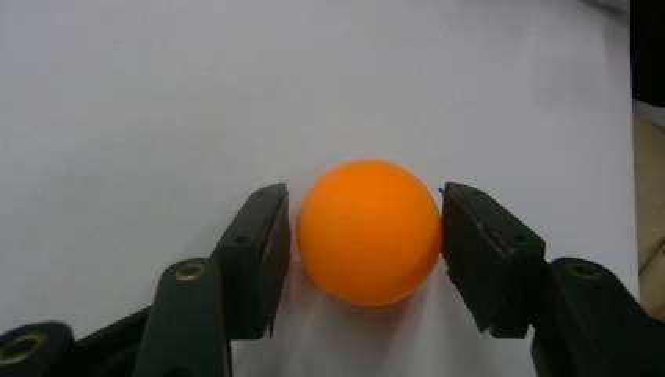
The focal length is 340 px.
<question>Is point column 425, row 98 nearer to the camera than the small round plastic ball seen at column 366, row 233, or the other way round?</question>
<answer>small round plastic ball seen at column 366, row 233</answer>
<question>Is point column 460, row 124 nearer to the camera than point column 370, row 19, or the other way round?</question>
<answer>point column 460, row 124</answer>
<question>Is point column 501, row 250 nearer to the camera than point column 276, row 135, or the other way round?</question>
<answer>point column 501, row 250</answer>
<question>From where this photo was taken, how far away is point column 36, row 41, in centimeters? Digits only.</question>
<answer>14.8</answer>
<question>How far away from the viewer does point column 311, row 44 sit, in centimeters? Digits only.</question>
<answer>17.5</answer>
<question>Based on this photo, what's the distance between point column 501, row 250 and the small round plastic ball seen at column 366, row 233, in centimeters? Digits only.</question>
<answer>2.7</answer>
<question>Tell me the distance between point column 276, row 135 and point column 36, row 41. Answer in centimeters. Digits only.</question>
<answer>11.5</answer>
